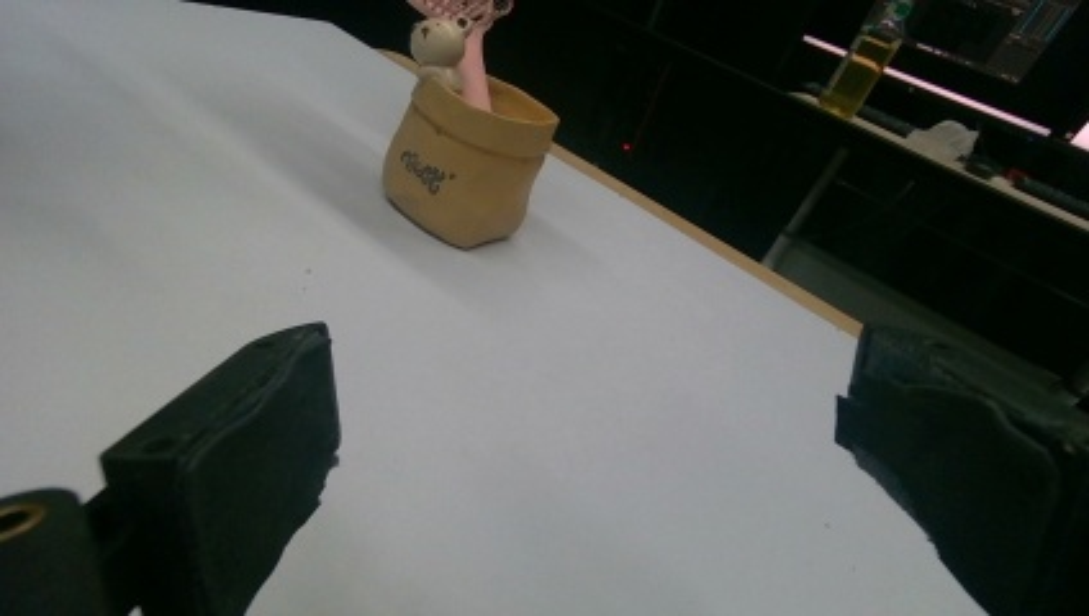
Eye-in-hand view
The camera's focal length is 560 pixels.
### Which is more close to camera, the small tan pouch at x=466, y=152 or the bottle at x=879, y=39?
The small tan pouch

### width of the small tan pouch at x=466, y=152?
7.6 centimeters

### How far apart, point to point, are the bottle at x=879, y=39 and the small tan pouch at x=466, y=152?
114.4 centimeters

